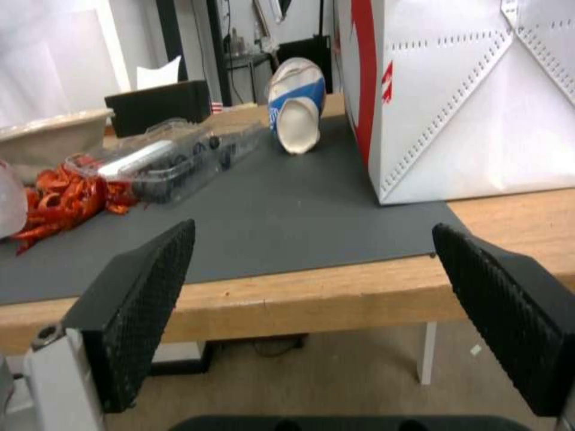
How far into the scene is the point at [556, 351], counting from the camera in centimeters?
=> 6.8 centimetres
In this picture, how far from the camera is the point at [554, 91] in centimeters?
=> 20.5 centimetres
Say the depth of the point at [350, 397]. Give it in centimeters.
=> 97.4 centimetres
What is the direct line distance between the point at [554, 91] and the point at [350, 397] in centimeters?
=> 93.1 centimetres
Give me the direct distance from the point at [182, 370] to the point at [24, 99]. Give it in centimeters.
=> 85.9 centimetres
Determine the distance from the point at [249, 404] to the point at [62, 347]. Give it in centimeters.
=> 105.7 centimetres
